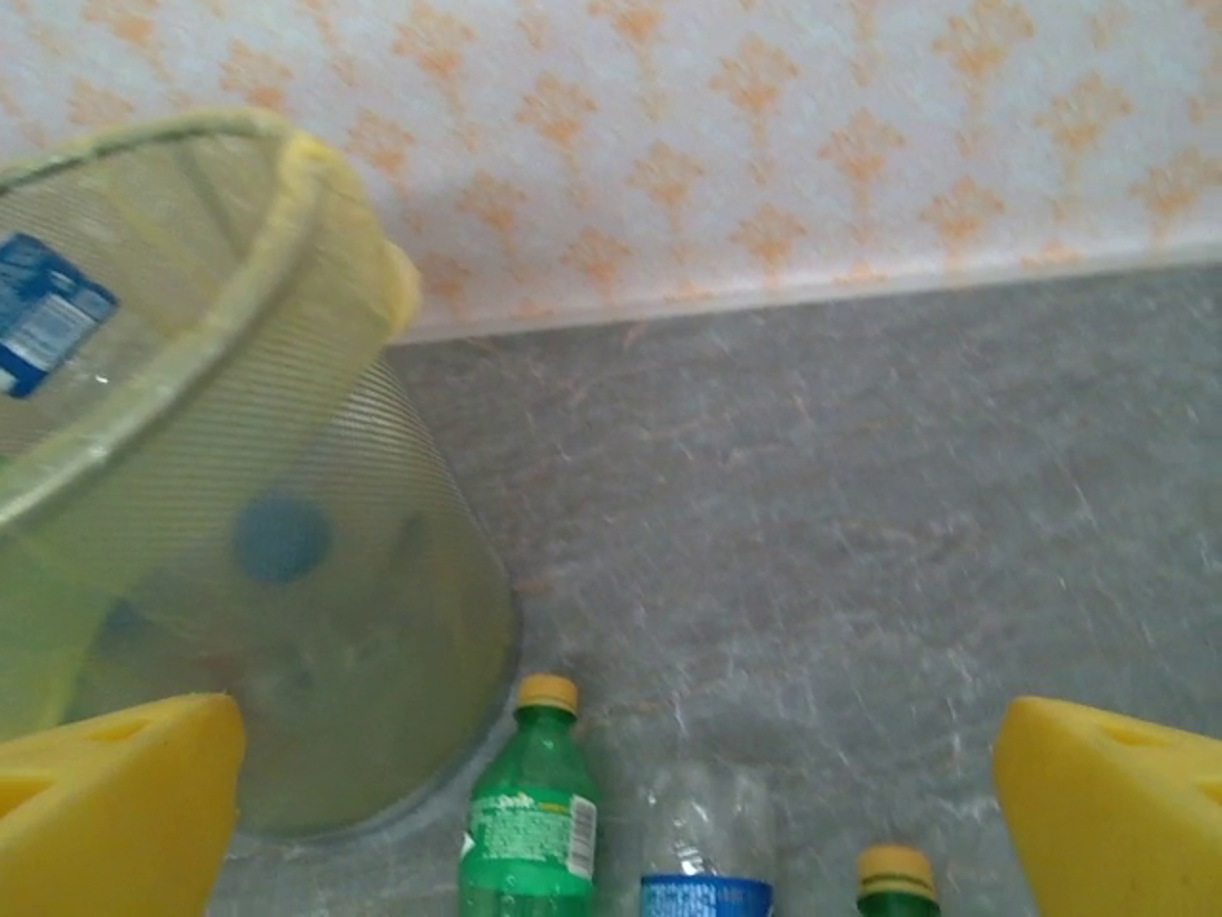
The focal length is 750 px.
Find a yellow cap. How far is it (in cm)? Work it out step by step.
Position in the image: (541, 688)
Edges: (520, 688), (577, 696)
Span in pixels = √((577 - 520)² + (696 - 688)²) = 58 px
Physical span ≈ 2.9 cm
Distance = focal length × physical span / span in pixels = 750 × 2.9 / 58 = 37.5 cm
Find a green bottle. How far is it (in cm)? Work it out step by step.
Position in the image: (527, 845)
Edges: (472, 795), (596, 795)
Span in pixels = 596 - 472 = 124 px
Physical span ≈ 5.6 cm
Distance = focal length × physical span / span in pixels = 750 × 5.6 / 124 = 33.9 cm
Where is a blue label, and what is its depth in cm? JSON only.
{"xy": [52, 306], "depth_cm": 31.7}
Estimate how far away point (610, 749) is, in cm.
39.4
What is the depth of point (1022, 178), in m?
0.536
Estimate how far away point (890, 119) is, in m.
0.516
